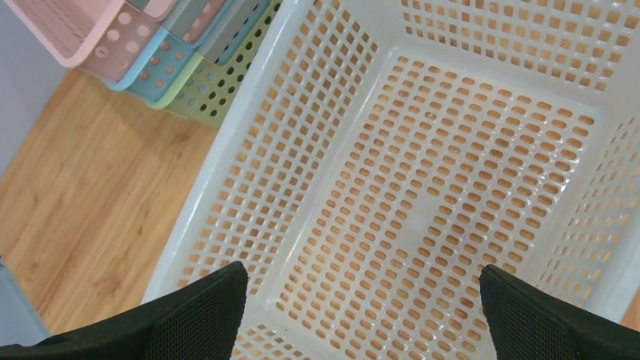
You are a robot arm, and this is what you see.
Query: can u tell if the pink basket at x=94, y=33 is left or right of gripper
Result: The answer is left.
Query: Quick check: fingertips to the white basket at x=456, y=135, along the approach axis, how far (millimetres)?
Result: Roughly 183 mm.
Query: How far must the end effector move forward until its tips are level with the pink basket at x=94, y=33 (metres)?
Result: Around 0.183 m to go.
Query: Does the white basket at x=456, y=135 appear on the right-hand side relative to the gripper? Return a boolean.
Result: true
